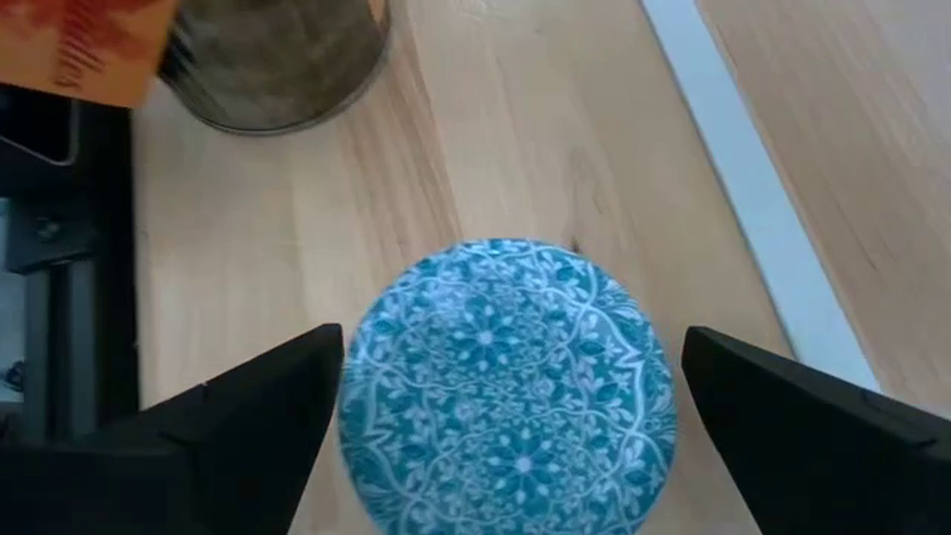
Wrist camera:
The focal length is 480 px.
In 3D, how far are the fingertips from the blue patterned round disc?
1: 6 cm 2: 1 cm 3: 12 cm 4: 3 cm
4: 3 cm

